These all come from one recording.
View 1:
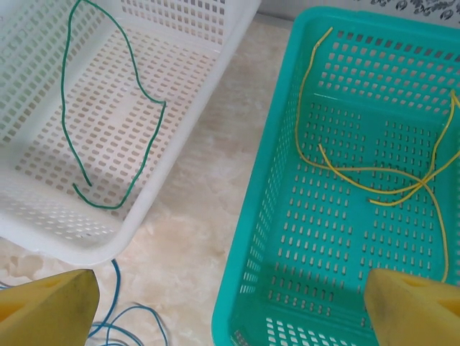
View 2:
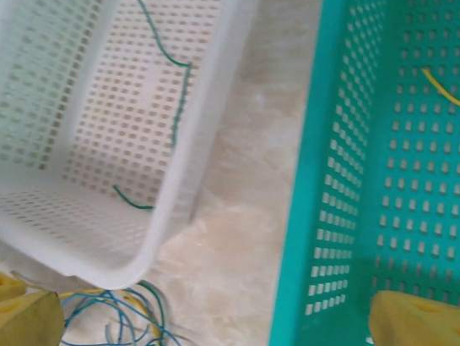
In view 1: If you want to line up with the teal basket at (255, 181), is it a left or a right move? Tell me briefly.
Right, that's it.
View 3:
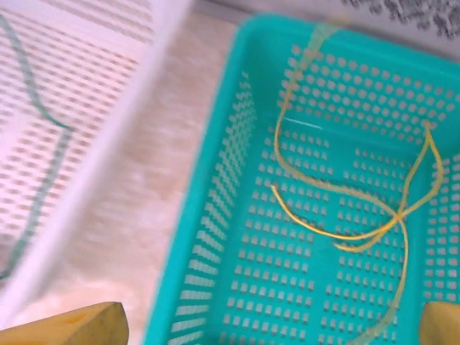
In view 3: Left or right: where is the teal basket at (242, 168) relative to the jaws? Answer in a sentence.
The answer is left.
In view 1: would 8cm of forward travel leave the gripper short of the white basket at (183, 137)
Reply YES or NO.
YES
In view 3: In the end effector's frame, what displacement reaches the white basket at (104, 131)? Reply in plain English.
11.5cm to the left, 1.1cm up and 15.4cm forward in the gripper frame.
